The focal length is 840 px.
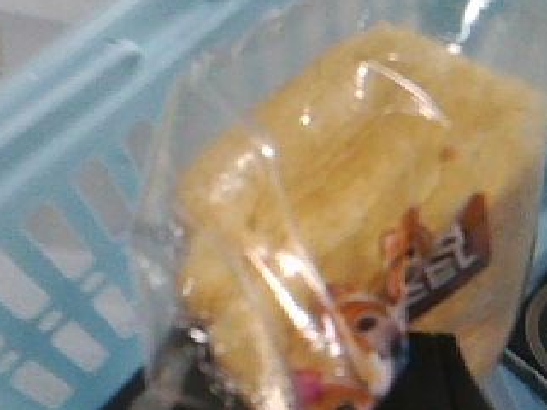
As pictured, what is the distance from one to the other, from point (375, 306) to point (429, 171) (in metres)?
0.03

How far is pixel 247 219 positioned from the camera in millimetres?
108

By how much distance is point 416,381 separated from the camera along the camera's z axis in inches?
4.07

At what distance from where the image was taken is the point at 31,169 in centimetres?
23.8

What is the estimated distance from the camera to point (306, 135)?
122mm

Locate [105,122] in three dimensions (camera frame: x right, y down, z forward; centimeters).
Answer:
(-4.9, -2.4, 24.6)

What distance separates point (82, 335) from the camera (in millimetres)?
328

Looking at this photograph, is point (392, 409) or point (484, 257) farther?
point (484, 257)

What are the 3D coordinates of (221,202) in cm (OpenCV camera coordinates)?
(-0.7, 0.0, 11.0)

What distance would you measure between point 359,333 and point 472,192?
0.03 metres

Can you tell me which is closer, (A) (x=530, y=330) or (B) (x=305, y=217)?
(B) (x=305, y=217)

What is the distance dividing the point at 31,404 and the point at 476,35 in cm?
22.7

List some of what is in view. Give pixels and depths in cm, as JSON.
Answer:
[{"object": "bread", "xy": [358, 241], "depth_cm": 10.8}]

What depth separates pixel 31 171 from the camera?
0.24 m

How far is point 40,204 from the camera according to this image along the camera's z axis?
24.9 cm

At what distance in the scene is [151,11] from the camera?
24.1cm

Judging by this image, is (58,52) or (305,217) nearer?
(305,217)
